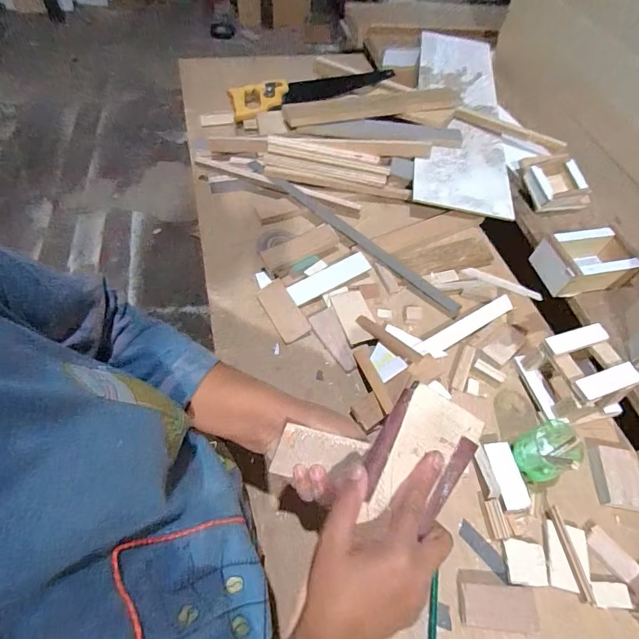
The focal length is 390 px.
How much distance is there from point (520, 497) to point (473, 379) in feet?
0.536

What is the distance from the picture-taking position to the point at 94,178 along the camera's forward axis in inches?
76.40

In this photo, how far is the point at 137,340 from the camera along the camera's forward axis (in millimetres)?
354

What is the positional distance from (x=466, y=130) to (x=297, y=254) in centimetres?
50.2

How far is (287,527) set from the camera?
1.485 feet

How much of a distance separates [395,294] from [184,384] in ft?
1.316

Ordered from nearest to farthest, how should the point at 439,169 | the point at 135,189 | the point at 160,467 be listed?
the point at 160,467
the point at 439,169
the point at 135,189

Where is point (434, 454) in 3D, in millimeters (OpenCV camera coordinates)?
(96, 113, 327)

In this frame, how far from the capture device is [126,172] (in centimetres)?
193.3

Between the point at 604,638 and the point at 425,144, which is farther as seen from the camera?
the point at 425,144

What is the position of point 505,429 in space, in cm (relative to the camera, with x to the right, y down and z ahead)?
(25.5, 15.0, 53.6)

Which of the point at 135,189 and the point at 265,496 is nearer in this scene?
the point at 265,496

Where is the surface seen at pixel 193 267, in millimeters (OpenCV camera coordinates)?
(-542, -223, 1680)

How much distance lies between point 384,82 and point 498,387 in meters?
0.749

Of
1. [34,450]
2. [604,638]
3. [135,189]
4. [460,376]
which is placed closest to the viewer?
[34,450]

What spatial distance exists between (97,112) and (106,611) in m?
2.572

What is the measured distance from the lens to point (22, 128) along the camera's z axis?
2.096 m

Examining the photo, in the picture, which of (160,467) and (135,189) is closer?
(160,467)

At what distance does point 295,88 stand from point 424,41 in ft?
1.334

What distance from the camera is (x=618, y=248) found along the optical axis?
27.60 inches

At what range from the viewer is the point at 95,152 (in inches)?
78.54

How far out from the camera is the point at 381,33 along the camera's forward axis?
3.611 ft

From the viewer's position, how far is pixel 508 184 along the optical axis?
0.797 meters
